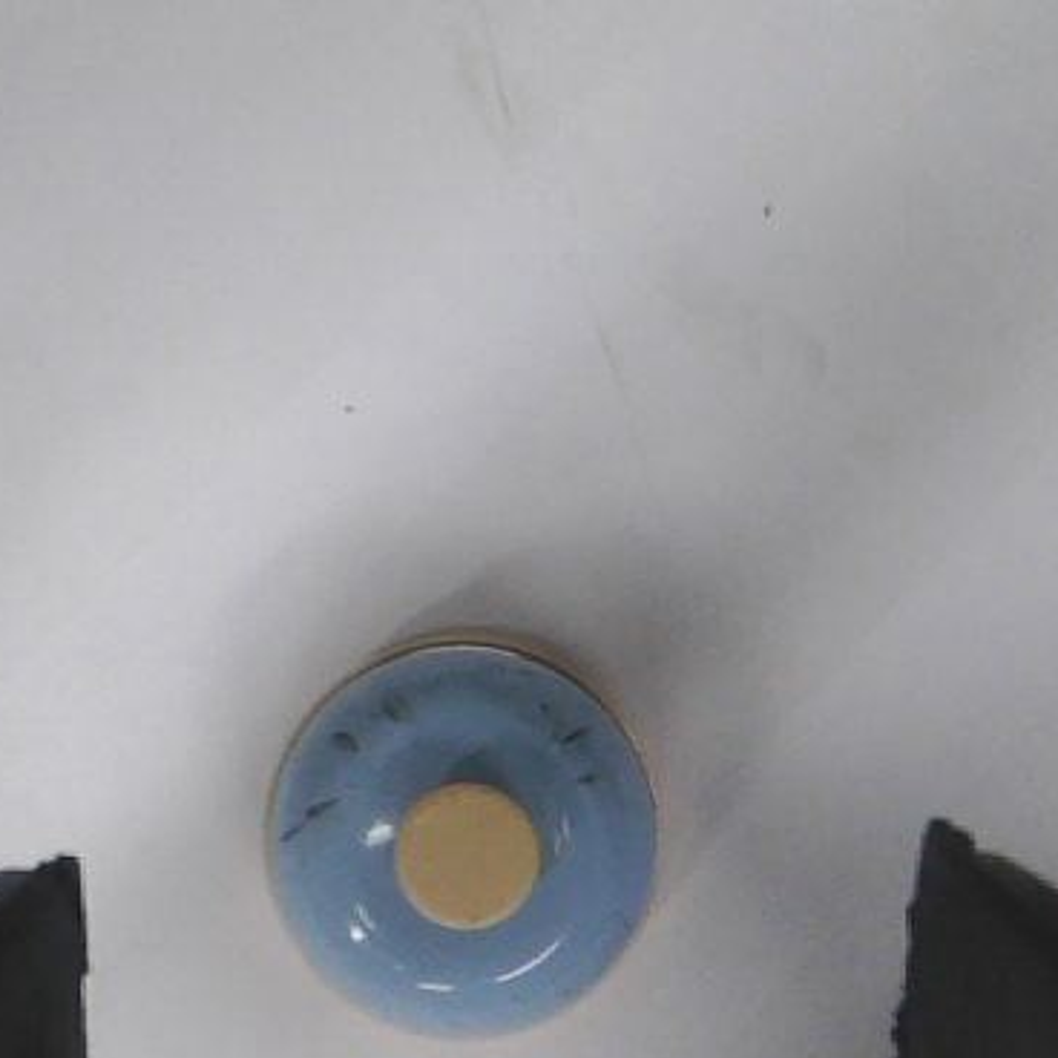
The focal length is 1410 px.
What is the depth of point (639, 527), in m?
0.233
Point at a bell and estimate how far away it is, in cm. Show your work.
Pixel: (464, 858)
Edges: (461, 639), (461, 1033)
Size in pixels = 1033 - 639 = 394 px
Real size: about 5.6 cm
Distance from the camera = focal length * real size / size in pixels = 1410 * 5.6 / 394 = 20.0 cm
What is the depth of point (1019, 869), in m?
0.106
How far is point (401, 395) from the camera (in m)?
0.233
